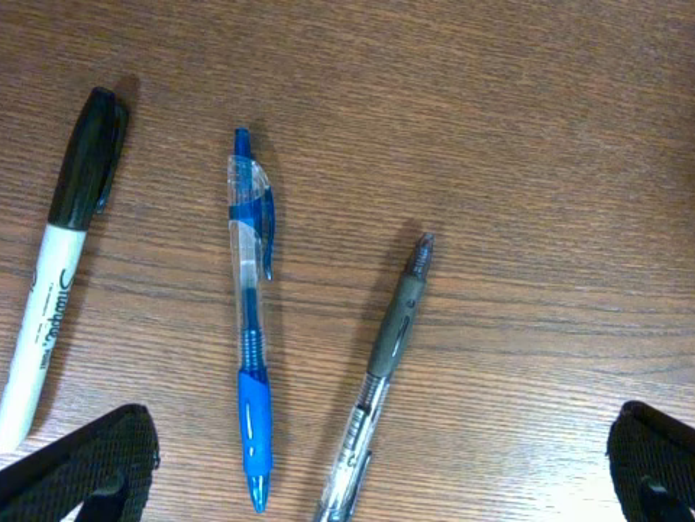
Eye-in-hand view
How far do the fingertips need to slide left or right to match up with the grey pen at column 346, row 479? Probably 0.016 m left.
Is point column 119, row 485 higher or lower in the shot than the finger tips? In the shot, point column 119, row 485 appears lower than the finger tips.
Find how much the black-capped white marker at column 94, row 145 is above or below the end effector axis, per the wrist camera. 0.037 m up relative to the gripper axis.
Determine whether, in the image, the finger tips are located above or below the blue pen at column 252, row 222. The finger tips appear below the blue pen at column 252, row 222 in the image.
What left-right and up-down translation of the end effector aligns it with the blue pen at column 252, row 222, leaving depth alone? It needs 0.049 m left and 0.011 m up.
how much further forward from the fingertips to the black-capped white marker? 0.091 m.
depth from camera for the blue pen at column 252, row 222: It's roughly 0.169 m from the lens.
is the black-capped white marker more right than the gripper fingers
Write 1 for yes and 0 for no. 0
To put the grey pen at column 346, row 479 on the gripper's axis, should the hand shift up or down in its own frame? Go down.
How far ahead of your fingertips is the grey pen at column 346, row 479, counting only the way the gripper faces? About 0.054 m along the axis.
